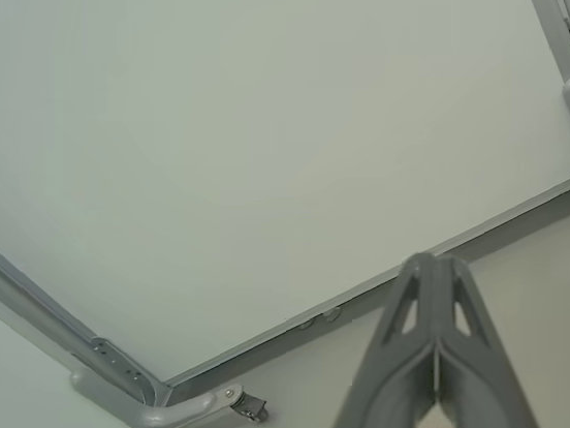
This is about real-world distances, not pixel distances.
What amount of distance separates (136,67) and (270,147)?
0.688 feet

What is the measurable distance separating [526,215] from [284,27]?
1.750 ft

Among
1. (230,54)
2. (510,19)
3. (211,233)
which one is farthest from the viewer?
(211,233)

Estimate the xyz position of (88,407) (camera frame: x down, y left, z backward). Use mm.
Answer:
(323, 318, -931)

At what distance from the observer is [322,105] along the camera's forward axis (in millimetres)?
767

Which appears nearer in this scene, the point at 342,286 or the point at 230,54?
the point at 230,54

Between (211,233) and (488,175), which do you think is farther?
(211,233)

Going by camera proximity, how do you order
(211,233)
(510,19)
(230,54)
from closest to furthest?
(510,19) → (230,54) → (211,233)

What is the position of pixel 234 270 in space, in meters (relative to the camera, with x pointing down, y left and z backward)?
(0.100, 0.083, -0.940)

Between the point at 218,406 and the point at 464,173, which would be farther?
the point at 218,406

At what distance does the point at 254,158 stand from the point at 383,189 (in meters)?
0.208

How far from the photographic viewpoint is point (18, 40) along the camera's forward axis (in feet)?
2.604

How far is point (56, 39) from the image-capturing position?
0.784m

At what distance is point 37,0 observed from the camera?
0.762 meters

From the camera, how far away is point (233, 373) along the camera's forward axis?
110.7 centimetres

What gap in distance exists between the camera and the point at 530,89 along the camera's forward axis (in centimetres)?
69.5

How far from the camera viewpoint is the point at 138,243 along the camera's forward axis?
3.086ft

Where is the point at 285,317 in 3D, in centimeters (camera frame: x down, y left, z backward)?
(19.6, -0.3, -98.0)

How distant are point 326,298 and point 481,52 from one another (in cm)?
50.7

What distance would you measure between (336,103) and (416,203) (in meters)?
0.209

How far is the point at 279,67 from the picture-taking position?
75.1 cm

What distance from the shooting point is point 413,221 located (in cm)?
83.7

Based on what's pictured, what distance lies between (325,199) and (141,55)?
1.086 feet
